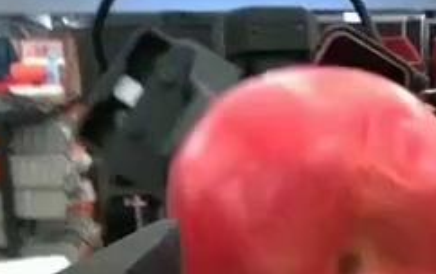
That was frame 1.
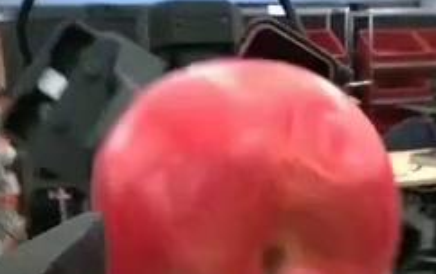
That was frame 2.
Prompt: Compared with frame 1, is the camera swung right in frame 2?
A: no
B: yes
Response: B

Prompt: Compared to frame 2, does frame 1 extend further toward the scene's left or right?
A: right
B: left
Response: B

